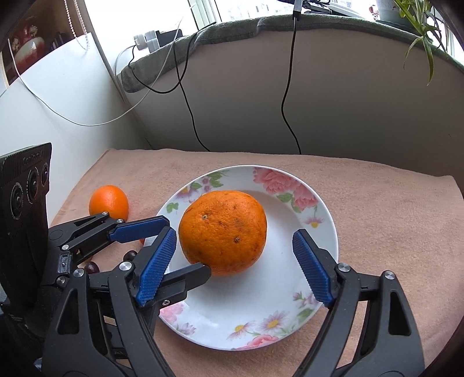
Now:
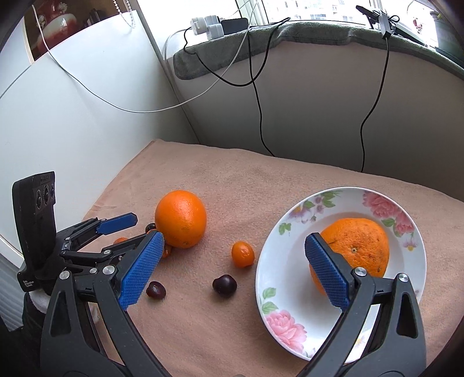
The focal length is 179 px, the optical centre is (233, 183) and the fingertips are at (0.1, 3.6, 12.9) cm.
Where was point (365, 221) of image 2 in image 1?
[230, 192]
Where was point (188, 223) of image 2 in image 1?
[109, 209]
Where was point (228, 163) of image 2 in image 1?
[154, 162]
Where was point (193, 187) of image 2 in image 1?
[127, 185]
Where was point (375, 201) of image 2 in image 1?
[267, 177]
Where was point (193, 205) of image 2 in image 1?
[115, 195]
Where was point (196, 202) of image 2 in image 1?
[118, 193]
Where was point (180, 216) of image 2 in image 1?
[105, 205]
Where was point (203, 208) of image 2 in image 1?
[126, 199]
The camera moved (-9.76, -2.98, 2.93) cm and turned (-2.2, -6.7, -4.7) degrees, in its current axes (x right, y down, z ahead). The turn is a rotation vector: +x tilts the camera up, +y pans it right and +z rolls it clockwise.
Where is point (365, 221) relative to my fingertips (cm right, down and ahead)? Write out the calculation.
Same point in image 1: (230, 192)
Lens distortion: too large to triangulate
Depth ≈ 11.5 cm
Right of the camera ≈ 10.9 cm
Down from the camera ≈ 3.2 cm
From the fingertips = (right, down, depth) − fingertips = (10.9, 3.2, 11.5) − (0.1, 3.6, 12.9) = (10.8, -0.4, -1.4) cm
Between the fingers? no
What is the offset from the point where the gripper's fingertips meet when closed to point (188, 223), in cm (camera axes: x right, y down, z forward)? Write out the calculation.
Same point in image 1: (109, 209)
Lens distortion: too large to triangulate
Depth ≈ 18.6 cm
Right of the camera ≈ -4.8 cm
Down from the camera ≈ 4.3 cm
From the fingertips = (right, down, depth) − fingertips = (-4.8, 4.3, 18.6) − (0.1, 3.6, 12.9) = (-4.9, 0.7, 5.7) cm
Between the fingers? no
